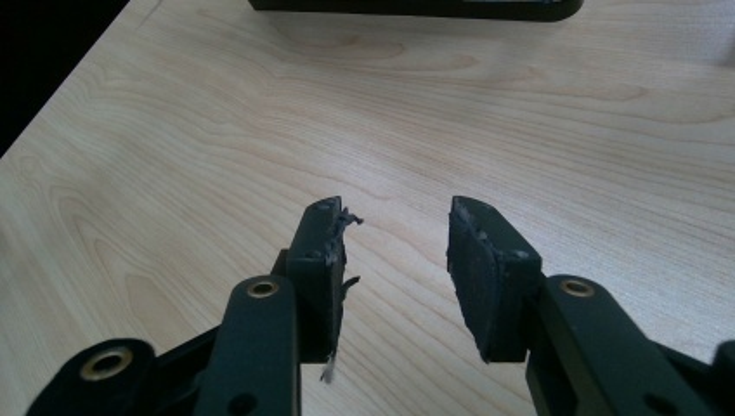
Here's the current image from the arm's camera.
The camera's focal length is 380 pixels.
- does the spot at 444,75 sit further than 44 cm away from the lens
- no
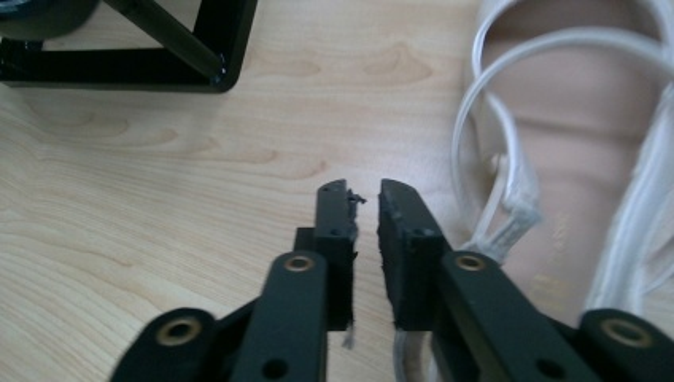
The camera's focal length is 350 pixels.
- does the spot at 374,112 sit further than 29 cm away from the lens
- no
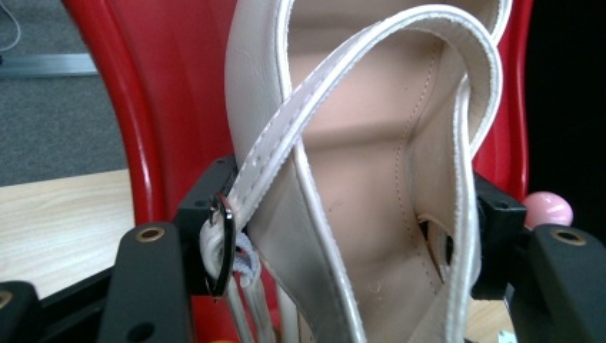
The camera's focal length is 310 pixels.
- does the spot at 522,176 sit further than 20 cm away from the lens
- yes
